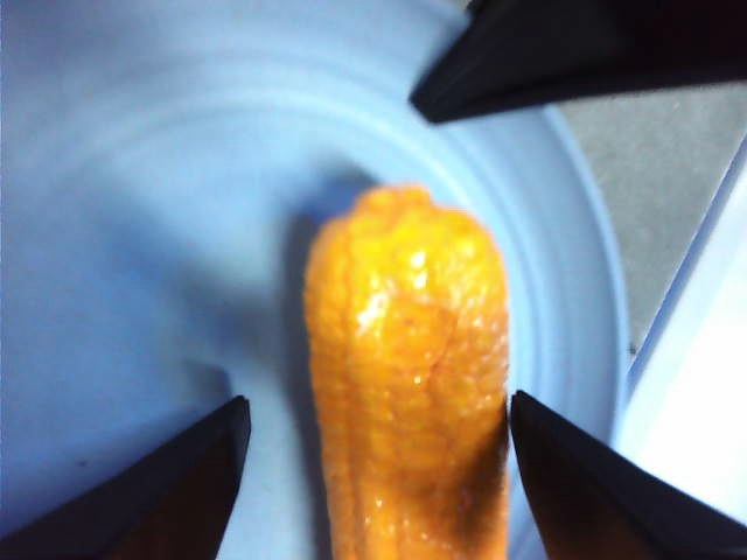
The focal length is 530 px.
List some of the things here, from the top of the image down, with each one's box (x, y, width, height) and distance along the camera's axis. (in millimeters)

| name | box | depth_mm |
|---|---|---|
| blue plate | [0, 0, 627, 560] | 156 |
| black plastic part | [411, 0, 336, 123] | 137 |
| orange toy corn | [305, 187, 203, 373] | 112 |

